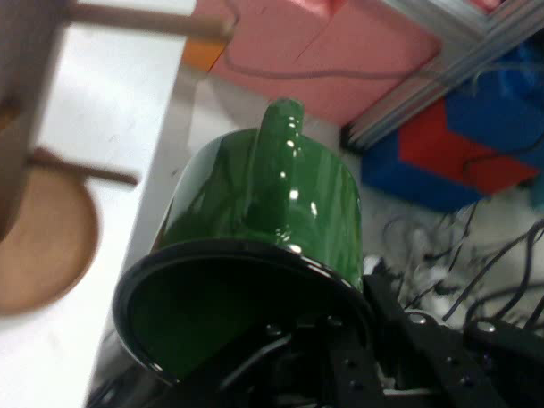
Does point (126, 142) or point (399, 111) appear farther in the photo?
point (399, 111)

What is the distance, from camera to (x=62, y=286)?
1.351 ft

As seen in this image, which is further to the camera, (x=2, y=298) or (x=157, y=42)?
(x=157, y=42)

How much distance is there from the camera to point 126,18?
0.200 m

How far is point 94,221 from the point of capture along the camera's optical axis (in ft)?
1.454

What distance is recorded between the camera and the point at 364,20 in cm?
115.8

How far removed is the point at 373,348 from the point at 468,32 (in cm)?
110.7

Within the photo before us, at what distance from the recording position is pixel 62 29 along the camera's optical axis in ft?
0.692

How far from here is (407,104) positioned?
1.311 meters

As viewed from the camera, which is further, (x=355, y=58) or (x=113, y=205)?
(x=355, y=58)

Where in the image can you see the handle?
(279, 142)

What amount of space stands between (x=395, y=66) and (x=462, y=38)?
7.07 inches

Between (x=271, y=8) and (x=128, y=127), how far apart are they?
2.458 ft

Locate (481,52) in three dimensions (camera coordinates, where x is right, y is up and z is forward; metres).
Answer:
(0.436, 0.318, 1.131)

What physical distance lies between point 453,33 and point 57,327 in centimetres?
99.4

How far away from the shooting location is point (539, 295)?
5.329 ft

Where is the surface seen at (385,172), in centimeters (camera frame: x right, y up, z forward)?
(29.9, 8.3, 142.0)

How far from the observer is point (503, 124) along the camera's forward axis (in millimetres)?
1183
